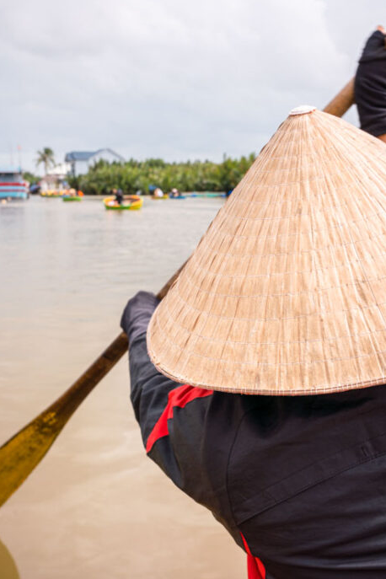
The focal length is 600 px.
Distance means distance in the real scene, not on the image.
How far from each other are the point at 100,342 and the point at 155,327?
4881mm

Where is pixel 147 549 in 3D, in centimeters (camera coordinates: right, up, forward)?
(-20, -113, 257)

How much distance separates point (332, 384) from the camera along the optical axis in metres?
0.68

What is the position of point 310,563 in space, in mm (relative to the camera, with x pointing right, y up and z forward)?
(141, -330, 718)

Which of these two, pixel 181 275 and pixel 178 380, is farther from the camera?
pixel 181 275

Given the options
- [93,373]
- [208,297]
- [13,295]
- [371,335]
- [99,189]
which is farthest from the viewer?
[99,189]

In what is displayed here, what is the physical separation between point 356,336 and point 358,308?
3cm

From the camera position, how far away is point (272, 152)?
0.87m

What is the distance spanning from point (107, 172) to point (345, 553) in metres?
54.6

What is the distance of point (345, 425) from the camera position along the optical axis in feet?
2.26

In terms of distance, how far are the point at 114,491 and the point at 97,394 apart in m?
1.37

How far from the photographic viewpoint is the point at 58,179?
217 ft

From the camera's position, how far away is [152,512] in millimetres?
2830

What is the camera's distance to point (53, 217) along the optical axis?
2613cm

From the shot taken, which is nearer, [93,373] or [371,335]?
[371,335]

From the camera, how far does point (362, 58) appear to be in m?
1.52

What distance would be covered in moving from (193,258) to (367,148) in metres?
0.30

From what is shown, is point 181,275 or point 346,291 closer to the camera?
point 346,291

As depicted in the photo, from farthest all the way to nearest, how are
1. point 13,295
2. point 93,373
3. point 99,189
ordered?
point 99,189
point 13,295
point 93,373

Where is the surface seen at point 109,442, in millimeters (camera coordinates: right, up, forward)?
(-499, -922, 3565)

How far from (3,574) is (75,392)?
0.96m

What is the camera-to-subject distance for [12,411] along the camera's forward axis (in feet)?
13.1

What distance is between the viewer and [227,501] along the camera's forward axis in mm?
771
